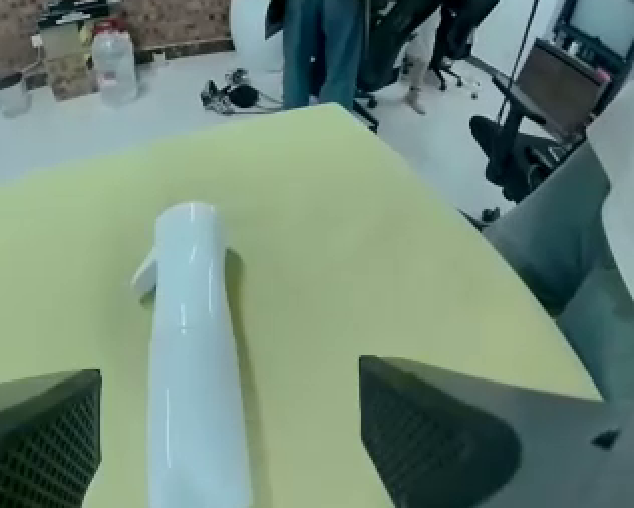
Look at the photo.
[request] I'm trying to tell which is farther from the camera, the point at [474, 256] or the point at [55, 278].
[reply] point at [474, 256]
[request] Tell me how far it is between the point at [175, 111] and the point at [390, 181]. In meters, please. Roughly is fine. Number only.
[reply] 1.84
[request] Guess how far the point at [105, 5] is from the lens. In meters, please. Roughly is fine. Number only.
[reply] 1.18
[request] I want to know how far the point at [390, 181] is from the camera. In meters, please. Roughly is fine. Number only.
[reply] 0.36
[request] I want to know how far the point at [55, 278] is from the point at [105, 5]. In meters, please. Roughly is fine. Number only.
[reply] 2.10
